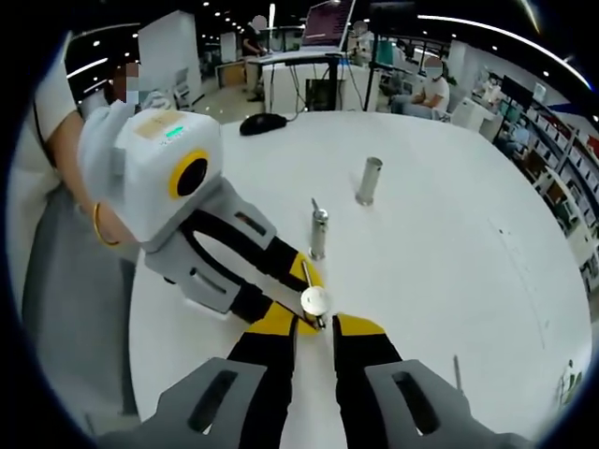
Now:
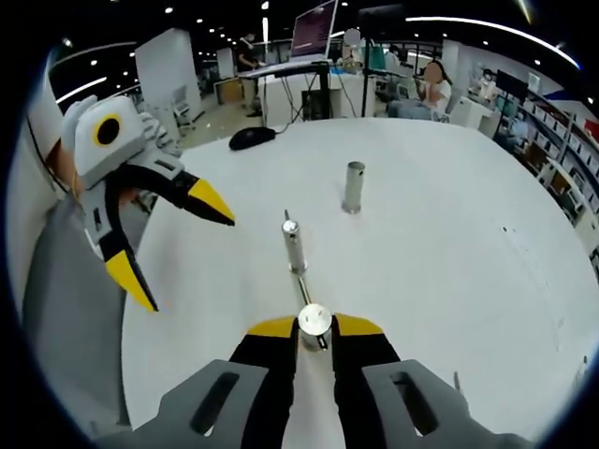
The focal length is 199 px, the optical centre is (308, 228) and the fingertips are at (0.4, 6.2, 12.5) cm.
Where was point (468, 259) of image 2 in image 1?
[468, 257]
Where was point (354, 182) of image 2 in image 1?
[370, 176]
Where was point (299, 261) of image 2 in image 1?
[320, 248]
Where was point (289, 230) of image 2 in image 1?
[320, 219]
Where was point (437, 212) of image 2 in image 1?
[442, 211]
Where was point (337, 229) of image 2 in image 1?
[351, 219]
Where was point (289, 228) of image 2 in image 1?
[320, 217]
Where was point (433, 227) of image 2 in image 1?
[438, 225]
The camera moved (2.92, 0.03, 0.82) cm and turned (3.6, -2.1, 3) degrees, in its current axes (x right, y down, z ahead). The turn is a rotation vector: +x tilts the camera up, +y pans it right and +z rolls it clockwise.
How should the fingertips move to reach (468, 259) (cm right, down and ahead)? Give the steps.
Match in image 1: (468, 257)
Lens distortion: too large to triangulate
Estimated depth ~ 18.9 cm
Right of the camera ~ 20.1 cm
Down from the camera ~ 4.0 cm
Offset = (right, down, depth) - fingertips = (20.1, 4.0, 18.9) - (0.4, 6.2, 12.5) = (19.7, -2.2, 6.4) cm
Between the fingers? no
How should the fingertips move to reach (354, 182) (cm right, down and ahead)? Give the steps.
Match in image 1: (370, 176)
Lens distortion: too large to triangulate
Estimated depth ~ 21.7 cm
Right of the camera ~ 5.1 cm
Down from the camera ~ -5.2 cm
Offset = (right, down, depth) - fingertips = (5.1, -5.2, 21.7) - (0.4, 6.2, 12.5) = (4.7, -11.4, 9.2) cm
Between the fingers? no
